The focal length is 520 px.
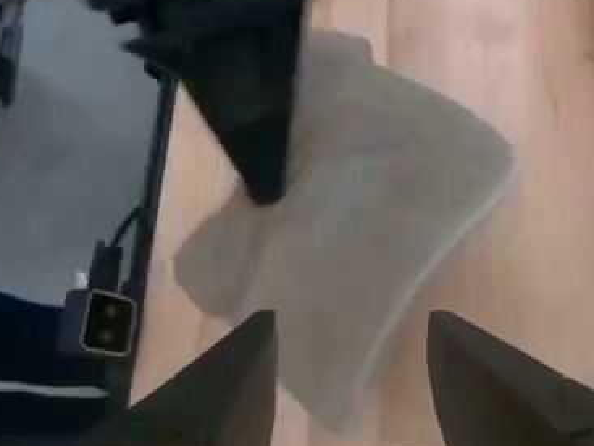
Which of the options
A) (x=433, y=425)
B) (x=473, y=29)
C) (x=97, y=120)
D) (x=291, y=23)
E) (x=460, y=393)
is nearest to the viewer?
(x=460, y=393)

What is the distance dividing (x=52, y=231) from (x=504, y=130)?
1701 mm

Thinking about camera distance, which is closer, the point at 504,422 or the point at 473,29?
the point at 504,422

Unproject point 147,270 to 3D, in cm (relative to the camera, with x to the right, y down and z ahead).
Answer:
(-12.0, 3.9, 42.2)

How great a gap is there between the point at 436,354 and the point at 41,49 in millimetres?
2438

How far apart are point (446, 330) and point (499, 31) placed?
317mm

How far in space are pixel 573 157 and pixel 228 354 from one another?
28.7 cm

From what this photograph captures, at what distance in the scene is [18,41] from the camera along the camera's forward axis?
2.268 metres

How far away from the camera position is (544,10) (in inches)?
13.47

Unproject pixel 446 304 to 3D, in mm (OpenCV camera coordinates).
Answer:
(89, 49, 307)

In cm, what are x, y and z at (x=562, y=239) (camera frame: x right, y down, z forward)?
(15.0, 1.0, 29.0)

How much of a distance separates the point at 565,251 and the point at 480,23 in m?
0.171

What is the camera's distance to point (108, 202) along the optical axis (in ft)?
5.479

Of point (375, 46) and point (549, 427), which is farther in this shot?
point (375, 46)

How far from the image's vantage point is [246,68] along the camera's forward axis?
0.179 meters

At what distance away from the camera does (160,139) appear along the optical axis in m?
0.469

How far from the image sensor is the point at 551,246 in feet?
0.955

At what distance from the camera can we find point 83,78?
1962 millimetres

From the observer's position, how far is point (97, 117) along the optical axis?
1.845 m

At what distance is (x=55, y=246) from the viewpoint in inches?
67.31

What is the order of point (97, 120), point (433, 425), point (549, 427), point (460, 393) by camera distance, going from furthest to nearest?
1. point (97, 120)
2. point (433, 425)
3. point (460, 393)
4. point (549, 427)

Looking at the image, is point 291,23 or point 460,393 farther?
point 291,23

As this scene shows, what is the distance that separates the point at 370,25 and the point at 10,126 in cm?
205.6
